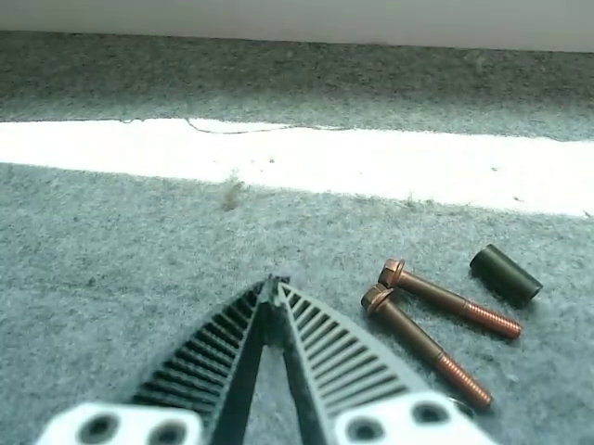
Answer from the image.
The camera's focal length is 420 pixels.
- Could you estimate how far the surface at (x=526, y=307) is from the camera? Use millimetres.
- Roughly 228 millimetres.
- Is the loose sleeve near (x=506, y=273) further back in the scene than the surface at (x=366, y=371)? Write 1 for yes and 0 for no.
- 1
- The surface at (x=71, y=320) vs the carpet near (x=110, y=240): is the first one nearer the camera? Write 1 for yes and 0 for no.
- 1
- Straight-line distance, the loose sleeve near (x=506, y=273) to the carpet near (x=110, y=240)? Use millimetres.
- Roughly 230 millimetres in a straight line.
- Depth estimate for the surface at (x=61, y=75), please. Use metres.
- 0.381 metres or so.
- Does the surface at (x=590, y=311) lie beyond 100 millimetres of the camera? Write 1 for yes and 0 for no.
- 1
